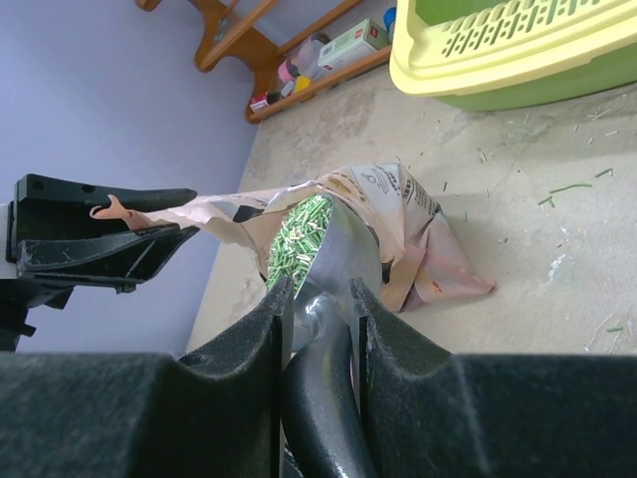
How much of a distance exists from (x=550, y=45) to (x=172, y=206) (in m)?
0.302

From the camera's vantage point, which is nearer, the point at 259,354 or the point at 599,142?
the point at 259,354

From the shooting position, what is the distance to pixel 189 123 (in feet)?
2.648

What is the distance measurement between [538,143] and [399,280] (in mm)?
172

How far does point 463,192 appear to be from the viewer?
0.386 m

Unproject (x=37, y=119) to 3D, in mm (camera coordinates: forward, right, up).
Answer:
(658, -491, 213)

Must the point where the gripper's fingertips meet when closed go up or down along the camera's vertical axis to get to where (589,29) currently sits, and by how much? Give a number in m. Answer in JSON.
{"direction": "up", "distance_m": 0.148}

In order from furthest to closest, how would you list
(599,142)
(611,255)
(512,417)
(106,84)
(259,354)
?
1. (106,84)
2. (599,142)
3. (611,255)
4. (259,354)
5. (512,417)

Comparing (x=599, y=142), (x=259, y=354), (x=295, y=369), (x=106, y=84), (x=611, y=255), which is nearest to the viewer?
(x=259, y=354)

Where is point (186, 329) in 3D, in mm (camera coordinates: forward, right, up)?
(824, -293, -179)

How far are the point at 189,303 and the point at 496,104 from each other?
0.694 m

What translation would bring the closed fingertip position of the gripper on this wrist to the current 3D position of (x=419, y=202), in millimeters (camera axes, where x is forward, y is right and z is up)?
(174, 79, 50)

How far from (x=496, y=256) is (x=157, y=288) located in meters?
0.667

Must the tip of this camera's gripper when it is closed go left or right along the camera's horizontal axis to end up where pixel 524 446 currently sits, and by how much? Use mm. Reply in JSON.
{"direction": "right", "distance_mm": 17}

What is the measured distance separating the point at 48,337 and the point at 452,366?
0.830 m

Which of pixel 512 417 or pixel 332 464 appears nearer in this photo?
pixel 512 417

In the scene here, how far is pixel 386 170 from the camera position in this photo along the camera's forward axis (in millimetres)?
295

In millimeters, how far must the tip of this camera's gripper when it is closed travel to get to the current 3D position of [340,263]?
16

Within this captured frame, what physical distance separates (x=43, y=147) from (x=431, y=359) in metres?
0.801

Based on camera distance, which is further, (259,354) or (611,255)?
(611,255)

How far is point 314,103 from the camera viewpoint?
0.701 m

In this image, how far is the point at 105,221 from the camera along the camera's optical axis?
1.072 feet

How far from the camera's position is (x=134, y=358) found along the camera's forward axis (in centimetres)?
3.5

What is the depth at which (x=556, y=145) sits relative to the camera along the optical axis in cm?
32.5

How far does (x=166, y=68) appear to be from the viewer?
774 mm

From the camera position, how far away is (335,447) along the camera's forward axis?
0.275 feet

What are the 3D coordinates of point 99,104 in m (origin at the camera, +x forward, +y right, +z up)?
(0.710, -0.416, 0.257)
